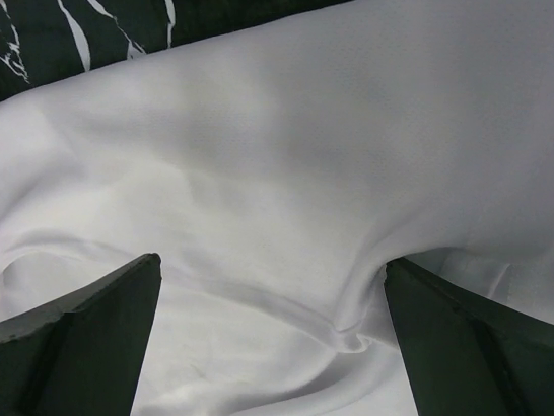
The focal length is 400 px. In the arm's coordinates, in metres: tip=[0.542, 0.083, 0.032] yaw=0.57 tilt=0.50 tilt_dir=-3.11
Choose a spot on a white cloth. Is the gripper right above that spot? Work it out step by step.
White cloth: pixel (287, 155)
Spot straight below the gripper: (286, 239)
Gap right in the image ≈ 0.000 m
Gap up in the image ≈ 0.038 m
Image right, in the arm's axes = (cos(yaw), sin(yaw)) = (cos(0.57), sin(0.57)) = (0.842, 0.540)
Image up, in the arm's axes = (-sin(yaw), cos(yaw)) = (-0.540, 0.842)
Move = gap right × image right + gap up × image up = 0.000 × (0.842, 0.540) + 0.038 × (-0.540, 0.842) = (-0.021, 0.032) m
Goal = tip + move = (0.542, 0.083) + (-0.021, 0.032) = (0.521, 0.115) m
Distance to move = √((-0.021)² + 0.032²) = 0.038 m
Lined up (within 0.02 m)? 0.038 ≥ 0.02, so no
